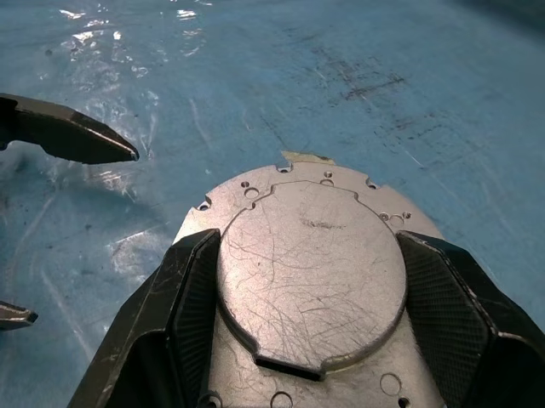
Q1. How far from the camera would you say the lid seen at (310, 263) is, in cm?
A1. 9.4

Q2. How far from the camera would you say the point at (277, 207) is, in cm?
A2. 10.8

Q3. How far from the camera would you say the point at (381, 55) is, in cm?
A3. 28.6

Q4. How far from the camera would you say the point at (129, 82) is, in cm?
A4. 24.4

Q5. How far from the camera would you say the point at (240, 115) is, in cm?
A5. 22.2

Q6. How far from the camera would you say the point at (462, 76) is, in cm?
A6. 26.8

